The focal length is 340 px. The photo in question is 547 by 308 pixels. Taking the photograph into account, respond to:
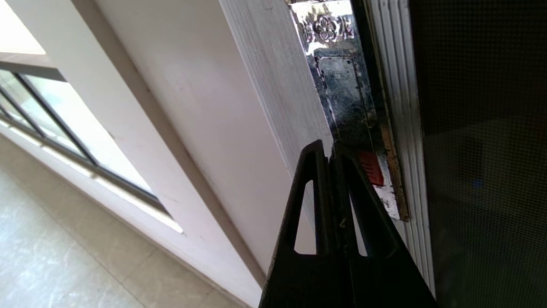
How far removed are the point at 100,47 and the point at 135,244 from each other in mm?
1768

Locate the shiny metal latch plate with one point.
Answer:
(349, 93)

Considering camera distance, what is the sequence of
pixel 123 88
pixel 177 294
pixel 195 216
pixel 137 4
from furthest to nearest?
pixel 177 294, pixel 195 216, pixel 123 88, pixel 137 4

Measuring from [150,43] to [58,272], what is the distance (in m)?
2.00

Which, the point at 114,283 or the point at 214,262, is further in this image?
the point at 114,283

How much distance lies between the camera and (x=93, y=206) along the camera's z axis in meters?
2.51

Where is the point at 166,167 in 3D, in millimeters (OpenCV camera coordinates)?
(-305, 38, 1003)

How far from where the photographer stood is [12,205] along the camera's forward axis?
2821 mm

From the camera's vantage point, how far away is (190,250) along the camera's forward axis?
1.64 metres

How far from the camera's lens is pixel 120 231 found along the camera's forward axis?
230.9 cm

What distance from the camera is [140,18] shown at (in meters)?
0.62

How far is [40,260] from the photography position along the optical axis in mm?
2230

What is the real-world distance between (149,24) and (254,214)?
504mm

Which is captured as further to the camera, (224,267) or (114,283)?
(114,283)

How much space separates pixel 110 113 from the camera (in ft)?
3.32

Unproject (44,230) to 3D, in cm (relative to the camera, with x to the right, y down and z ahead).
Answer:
(-158.3, 52.9, 245.9)

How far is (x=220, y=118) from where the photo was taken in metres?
0.68

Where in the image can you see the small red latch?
(371, 168)

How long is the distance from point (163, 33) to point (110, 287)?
1.82 meters
